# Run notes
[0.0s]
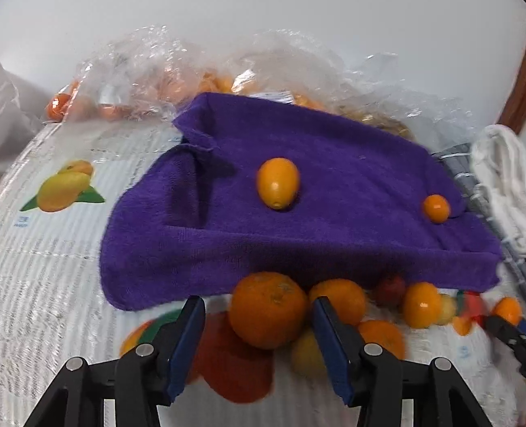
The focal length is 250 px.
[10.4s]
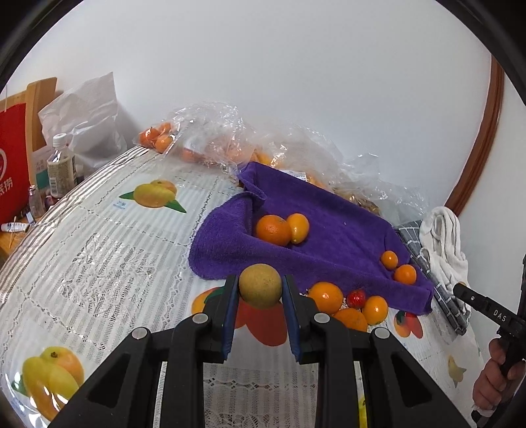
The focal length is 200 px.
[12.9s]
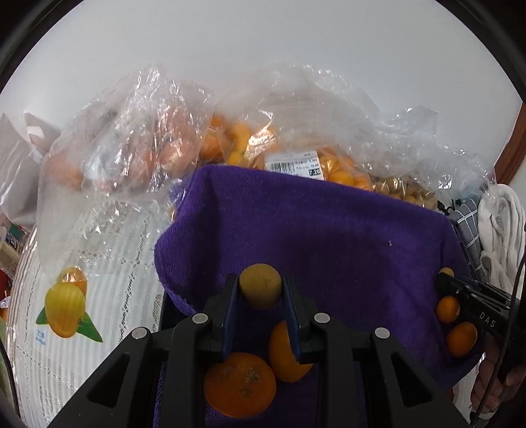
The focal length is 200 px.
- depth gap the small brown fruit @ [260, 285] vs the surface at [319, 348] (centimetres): 4.2
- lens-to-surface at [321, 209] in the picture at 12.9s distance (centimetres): 18.1
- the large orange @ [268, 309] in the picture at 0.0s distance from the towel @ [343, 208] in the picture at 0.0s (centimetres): 13.0
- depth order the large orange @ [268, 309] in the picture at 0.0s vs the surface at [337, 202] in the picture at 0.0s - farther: surface at [337, 202] in the picture at 0.0s
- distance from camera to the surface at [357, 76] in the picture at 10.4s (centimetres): 33.7
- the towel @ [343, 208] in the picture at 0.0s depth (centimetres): 20.8
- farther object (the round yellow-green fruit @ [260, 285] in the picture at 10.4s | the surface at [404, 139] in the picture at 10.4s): surface at [404, 139] in the picture at 10.4s
